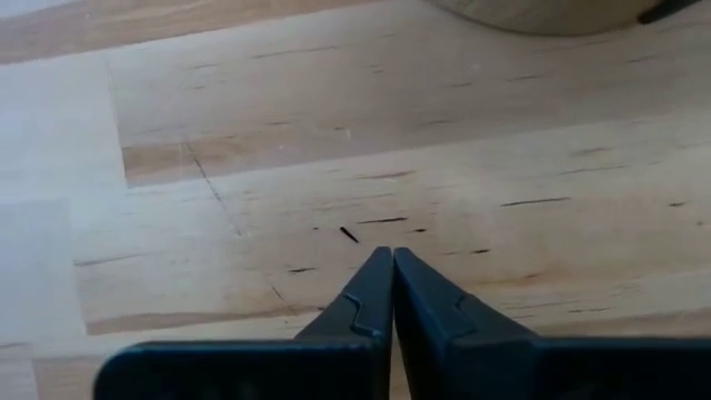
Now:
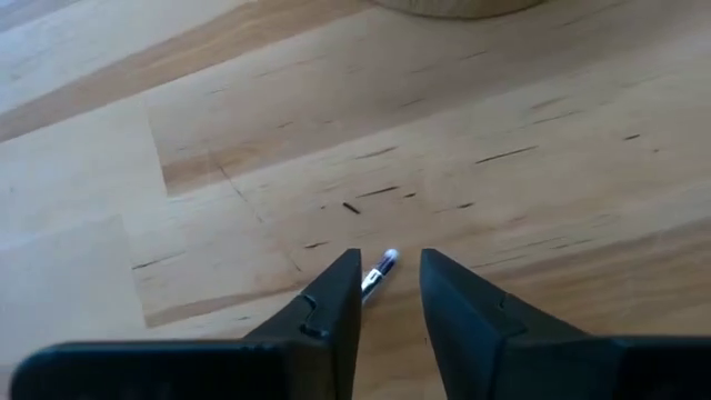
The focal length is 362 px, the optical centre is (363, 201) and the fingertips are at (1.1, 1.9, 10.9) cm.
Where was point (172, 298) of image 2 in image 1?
[121, 306]
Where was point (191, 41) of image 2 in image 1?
out of view
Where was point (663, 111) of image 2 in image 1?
out of view
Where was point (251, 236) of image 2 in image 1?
[225, 249]
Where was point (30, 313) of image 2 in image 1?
out of view
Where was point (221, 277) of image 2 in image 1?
[180, 290]
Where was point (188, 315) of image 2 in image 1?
[142, 327]
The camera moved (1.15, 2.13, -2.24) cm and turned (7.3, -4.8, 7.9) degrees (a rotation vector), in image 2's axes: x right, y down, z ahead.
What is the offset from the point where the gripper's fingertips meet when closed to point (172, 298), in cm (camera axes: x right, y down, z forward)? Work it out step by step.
In image 1: (121, 306)
Lens distortion: small
Corrected for the turn = (121, 306) rotated by (-7.3, 4.8, -7.9) degrees = (171, 382)
Parallax in y = 382 - 298 = 84 px
Pixels from centre = 382 - 201 = 181 px
Depth = (focal length · move down - pixels from centre · move ahead) / parallax = (362 · 2.13 - 181 · (-2.24)) / 84 = (771.06 - (-405.44)) / 84 = 1176.5 / 84 = 14.0 cm
Right of the camera = (x - centre x) · depth / focal length = (172 - 363) · 14.0 / 362 = -7.4 cm
Down from the camera = (y - centre y) · depth / focal length = (298 - 201) · 14.0 / 362 = 3.8 cm
From the fingertips = (right, down, depth) - fingertips = (-7.4, 3.8, 14.0) - (1.1, 1.9, 10.9) = (-8.5, 1.9, 3.1) cm
Between the fingers? no
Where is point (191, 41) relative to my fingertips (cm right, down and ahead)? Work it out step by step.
In image 1: out of view, so can't triangulate
Depth ≈ 13.8 cm
Right of the camera = (x - centre x) · depth / focal length = (191 - 363) · 13.8 / 362 = -6.6 cm
Down from the camera = (y - centre y) · depth / focal length = (41 - 201) · 13.8 / 362 = -6.1 cm
From the fingertips = (right, down, depth) - fingertips = (-6.6, -6.1, 13.8) - (1.1, 1.9, 10.9) = (-7.7, -8.0, 2.9) cm
Between the fingers? no
